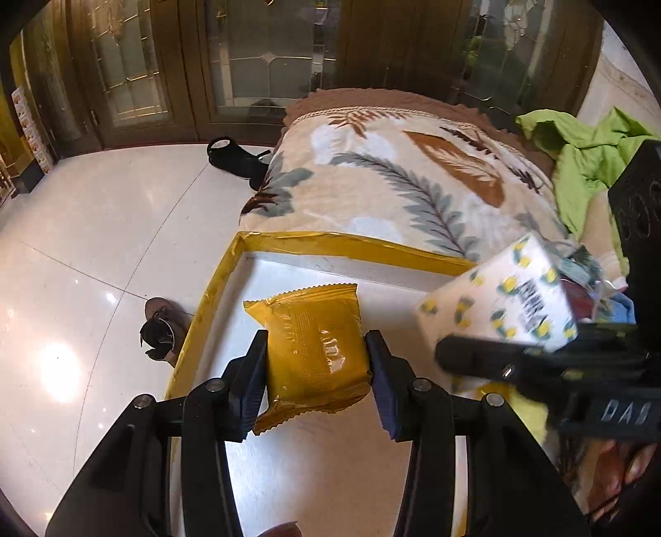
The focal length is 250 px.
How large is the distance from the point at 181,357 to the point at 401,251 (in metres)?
0.144

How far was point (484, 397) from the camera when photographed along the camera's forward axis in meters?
0.064

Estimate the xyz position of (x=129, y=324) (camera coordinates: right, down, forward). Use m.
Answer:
(-0.529, 0.151, 0.557)

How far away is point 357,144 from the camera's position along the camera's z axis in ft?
0.952

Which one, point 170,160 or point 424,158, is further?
point 170,160

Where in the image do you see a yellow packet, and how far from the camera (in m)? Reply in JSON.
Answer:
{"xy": [316, 351], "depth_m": 0.101}

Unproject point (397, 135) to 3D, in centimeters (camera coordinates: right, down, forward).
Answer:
(11.0, -18.9, 30.9)

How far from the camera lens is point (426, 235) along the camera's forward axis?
0.219 m

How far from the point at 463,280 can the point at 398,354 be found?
7.7 centimetres

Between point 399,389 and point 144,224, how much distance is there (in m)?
0.963

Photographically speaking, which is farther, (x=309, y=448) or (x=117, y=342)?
(x=117, y=342)

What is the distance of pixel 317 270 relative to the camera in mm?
188

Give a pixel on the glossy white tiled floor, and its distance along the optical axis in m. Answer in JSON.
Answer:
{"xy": [103, 248], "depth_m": 0.687}

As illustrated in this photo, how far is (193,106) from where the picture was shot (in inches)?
34.81

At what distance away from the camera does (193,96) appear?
0.836m

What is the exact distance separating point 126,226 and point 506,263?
1.046 m

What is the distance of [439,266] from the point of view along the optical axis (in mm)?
155

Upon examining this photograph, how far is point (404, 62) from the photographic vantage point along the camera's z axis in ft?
2.026

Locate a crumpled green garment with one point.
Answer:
(587, 153)

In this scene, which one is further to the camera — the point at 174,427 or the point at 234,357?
the point at 234,357

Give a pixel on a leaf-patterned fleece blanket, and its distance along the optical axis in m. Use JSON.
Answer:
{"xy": [413, 194], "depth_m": 0.244}

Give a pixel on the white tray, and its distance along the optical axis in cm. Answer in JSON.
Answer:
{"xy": [289, 475], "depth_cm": 11.7}
